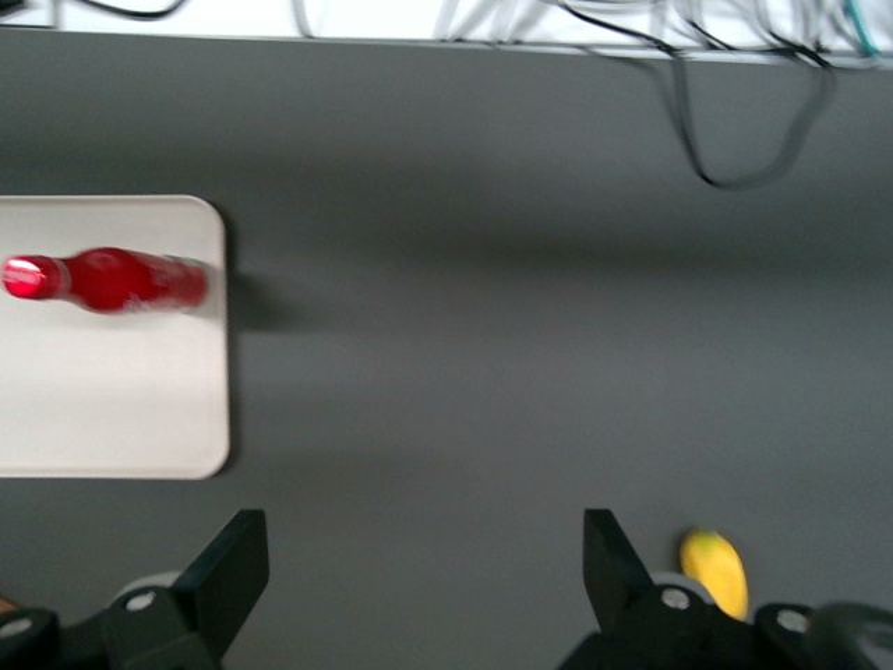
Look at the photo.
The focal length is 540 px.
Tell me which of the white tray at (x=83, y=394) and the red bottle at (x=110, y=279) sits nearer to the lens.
the red bottle
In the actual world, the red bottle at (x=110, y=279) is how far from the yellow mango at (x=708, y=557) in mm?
545 mm
